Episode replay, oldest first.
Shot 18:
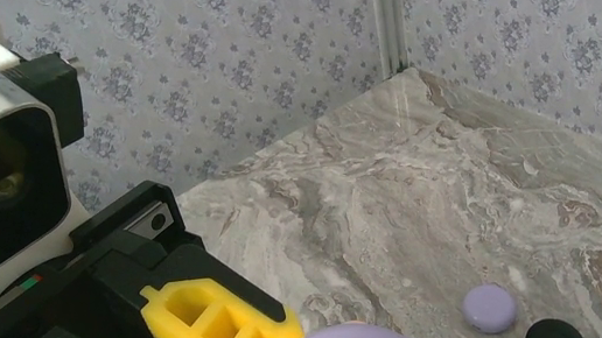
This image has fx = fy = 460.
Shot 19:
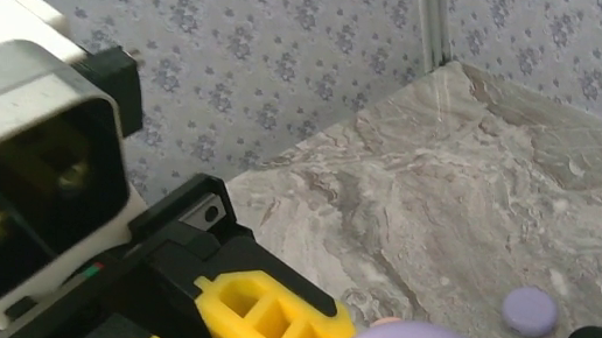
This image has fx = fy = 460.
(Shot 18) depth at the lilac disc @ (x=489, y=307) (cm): 43
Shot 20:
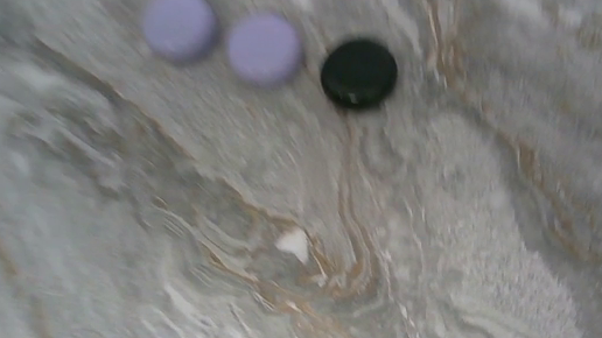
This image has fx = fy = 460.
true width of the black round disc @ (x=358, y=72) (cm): 5
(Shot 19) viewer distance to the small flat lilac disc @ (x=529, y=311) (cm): 42
